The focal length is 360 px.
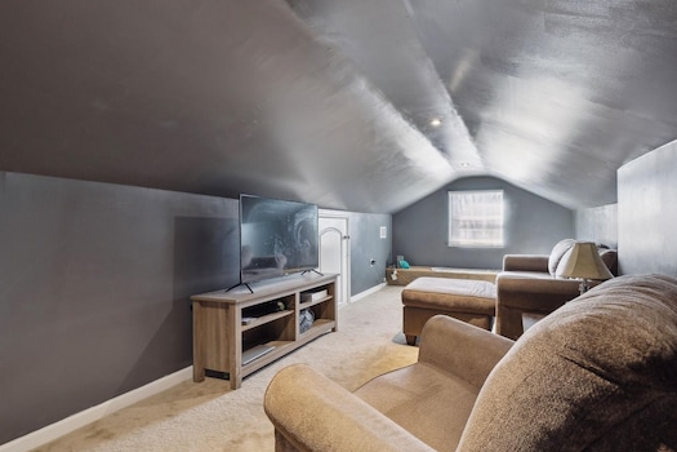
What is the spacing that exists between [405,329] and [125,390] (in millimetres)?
2204

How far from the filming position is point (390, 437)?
2.81ft

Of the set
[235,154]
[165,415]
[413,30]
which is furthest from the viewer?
[235,154]

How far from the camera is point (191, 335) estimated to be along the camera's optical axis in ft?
9.04

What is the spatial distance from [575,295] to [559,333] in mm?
2300

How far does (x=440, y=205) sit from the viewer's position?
6.97 m

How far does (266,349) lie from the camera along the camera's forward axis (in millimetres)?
2956

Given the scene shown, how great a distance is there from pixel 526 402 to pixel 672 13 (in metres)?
1.03

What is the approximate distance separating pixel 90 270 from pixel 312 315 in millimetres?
2135

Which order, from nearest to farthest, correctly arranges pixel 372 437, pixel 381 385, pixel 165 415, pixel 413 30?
pixel 372 437 → pixel 381 385 → pixel 413 30 → pixel 165 415

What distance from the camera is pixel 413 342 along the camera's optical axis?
3325mm

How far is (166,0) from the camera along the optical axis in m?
1.39

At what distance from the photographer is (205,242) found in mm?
2896

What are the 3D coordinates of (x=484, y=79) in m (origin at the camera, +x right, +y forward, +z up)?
(0.84, 2.02, 0.84)

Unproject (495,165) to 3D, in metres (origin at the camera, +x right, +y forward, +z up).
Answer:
(2.30, 5.08, 0.87)

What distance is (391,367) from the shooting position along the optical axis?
2.80m

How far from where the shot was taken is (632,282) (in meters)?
0.91

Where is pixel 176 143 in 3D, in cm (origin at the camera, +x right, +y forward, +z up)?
(-95, 221, 48)

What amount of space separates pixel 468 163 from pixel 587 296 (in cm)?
482

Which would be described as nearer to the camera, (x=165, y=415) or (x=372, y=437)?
(x=372, y=437)

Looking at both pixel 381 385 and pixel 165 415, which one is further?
pixel 165 415

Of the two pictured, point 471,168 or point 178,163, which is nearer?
point 178,163

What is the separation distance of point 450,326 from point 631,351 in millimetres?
1156
